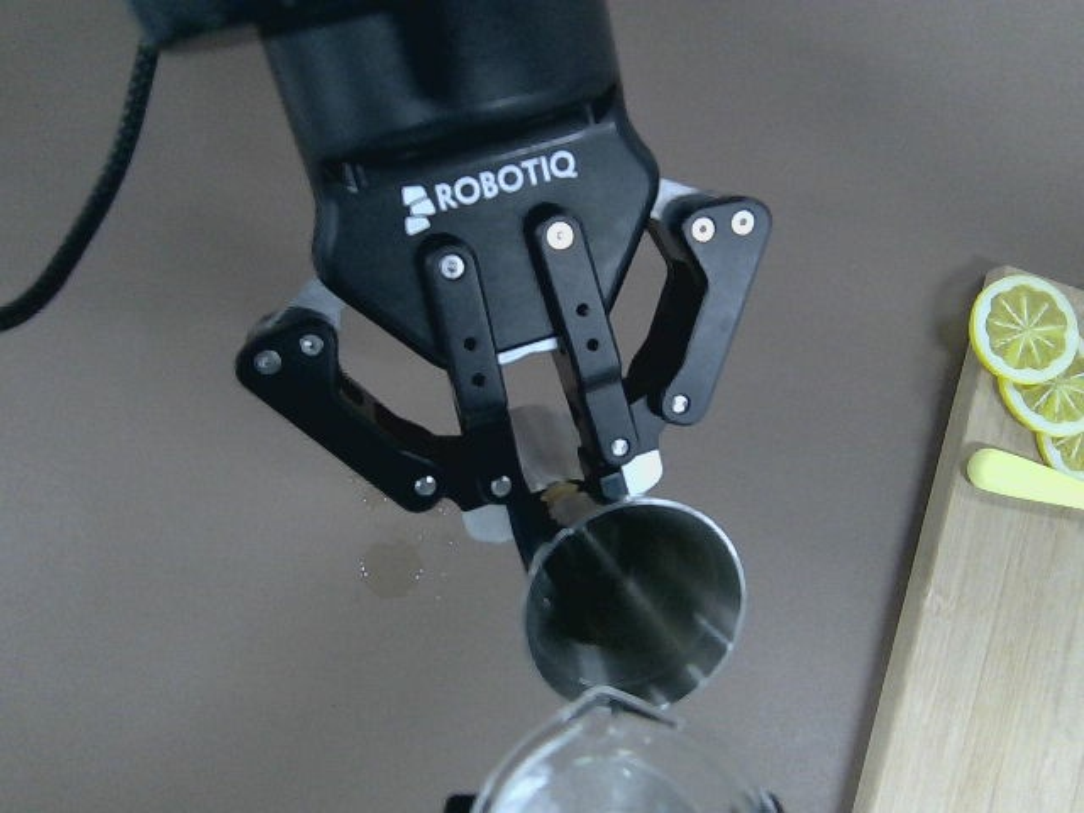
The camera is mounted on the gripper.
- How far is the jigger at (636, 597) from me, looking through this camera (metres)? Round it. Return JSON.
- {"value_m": 0.19}
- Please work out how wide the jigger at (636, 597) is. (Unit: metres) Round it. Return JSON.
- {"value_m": 0.05}
